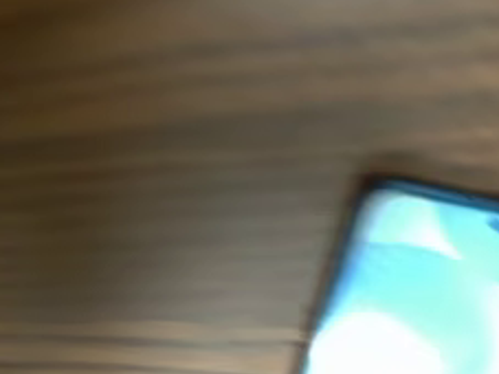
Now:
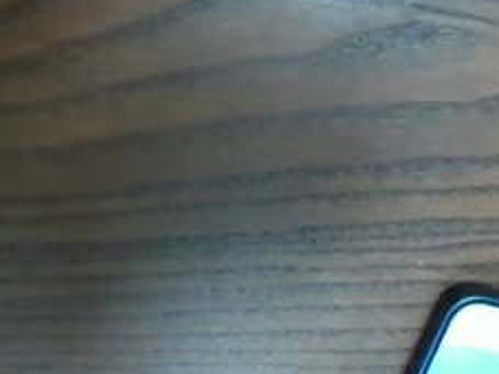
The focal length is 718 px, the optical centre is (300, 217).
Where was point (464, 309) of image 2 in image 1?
[381, 200]
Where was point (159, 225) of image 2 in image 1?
[34, 123]
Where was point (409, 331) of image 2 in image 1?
[323, 229]
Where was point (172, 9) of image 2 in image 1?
out of view
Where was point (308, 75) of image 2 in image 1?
out of view
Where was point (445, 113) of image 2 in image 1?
out of view
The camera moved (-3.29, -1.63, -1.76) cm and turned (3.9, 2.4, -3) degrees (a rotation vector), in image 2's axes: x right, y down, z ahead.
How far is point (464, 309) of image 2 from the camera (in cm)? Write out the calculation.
In image 1: (381, 200)
Lens distortion: small
Corrected for the turn = (381, 200) rotated by (-3.9, -2.4, 3) degrees = (350, 252)
Shift in x = 350 − 464 = -114 px
Pixels from centre = 350 − 300 = 50 px
Depth = (focal length × move right − pixels from centre × move ahead) / shift = (718 × (-3.29) − 50 × (-1.76)) / (-114) = (-2362.22 − (-88)) / (-114) = -2274.22 / (-114) = 19.9 cm
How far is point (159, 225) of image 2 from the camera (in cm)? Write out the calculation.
In image 1: (34, 123)
Lens distortion: small
Corrected for the turn = (34, 123) rotated by (-3.9, -2.4, 3) degrees = (5, 157)
Shift in x = 5 − 159 = -154 px
Pixels from centre = 5 − 300 = -295 px
Depth = (focal length × move right − pixels from centre × move ahead) / shift = (718 × (-3.29) − (-295) × (-1.76)) / (-154) = (-2362.22 − 519.2) / (-154) = -2881.42 / (-154) = 18.7 cm
